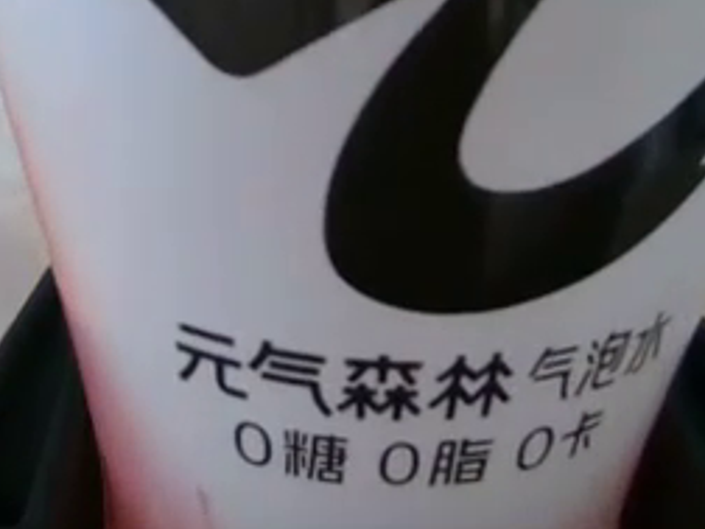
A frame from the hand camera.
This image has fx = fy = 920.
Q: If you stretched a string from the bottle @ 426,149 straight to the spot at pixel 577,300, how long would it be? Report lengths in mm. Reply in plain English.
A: The straight-line distance between the bottle @ 426,149 and the spot at pixel 577,300 is 17 millimeters.
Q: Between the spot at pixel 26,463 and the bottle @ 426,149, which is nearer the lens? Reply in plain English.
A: Between the bottle @ 426,149 and the spot at pixel 26,463, the lens is nearest to the bottle @ 426,149.
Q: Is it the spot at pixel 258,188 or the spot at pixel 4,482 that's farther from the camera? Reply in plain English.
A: Ranking the spot at pixel 258,188 and the spot at pixel 4,482 by depth, the farther comes out as the spot at pixel 4,482.
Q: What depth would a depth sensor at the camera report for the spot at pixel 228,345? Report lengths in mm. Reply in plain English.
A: From where the picture was taken, the spot at pixel 228,345 is about 64 millimeters away.
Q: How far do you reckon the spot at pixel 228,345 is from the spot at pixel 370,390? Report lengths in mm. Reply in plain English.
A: Straight-line distance, the spot at pixel 228,345 to the spot at pixel 370,390: 11 millimeters.
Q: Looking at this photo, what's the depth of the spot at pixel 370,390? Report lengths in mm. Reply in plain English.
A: Judging by eye, the spot at pixel 370,390 is 65 millimeters from the camera.
